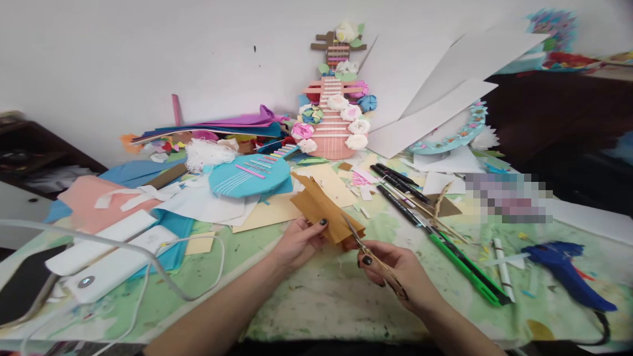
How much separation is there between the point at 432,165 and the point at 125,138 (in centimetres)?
109.0

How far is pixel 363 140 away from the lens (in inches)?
21.36

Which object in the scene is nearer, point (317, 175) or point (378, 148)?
point (317, 175)

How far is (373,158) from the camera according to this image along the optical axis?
586 millimetres

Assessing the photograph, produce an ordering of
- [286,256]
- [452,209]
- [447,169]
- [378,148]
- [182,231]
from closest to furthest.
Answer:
[286,256] < [182,231] < [452,209] < [447,169] < [378,148]

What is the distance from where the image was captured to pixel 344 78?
54.5cm

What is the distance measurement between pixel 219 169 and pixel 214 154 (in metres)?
0.060

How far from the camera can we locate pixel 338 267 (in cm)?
32.7

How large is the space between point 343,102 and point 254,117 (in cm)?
31.0

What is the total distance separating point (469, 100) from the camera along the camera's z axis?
19.16 inches

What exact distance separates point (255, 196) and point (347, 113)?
42.9cm

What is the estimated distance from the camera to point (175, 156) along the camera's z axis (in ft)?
2.024

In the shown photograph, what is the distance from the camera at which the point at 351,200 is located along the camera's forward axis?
17.58 inches

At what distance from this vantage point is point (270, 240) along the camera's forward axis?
37.2 cm

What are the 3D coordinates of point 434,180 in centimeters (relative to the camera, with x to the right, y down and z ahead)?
(32.6, 0.9, 48.8)

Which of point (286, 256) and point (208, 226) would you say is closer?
point (286, 256)

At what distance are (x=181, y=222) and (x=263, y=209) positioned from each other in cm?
18.7

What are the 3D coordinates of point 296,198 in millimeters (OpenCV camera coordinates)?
(-39, 51, 328)

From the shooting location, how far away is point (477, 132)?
464 mm

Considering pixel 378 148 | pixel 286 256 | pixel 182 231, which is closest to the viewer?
pixel 286 256

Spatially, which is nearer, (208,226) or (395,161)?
(208,226)

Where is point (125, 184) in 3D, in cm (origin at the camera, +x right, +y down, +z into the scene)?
(-59.1, 2.5, 52.5)

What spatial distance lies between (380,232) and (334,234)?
0.152m
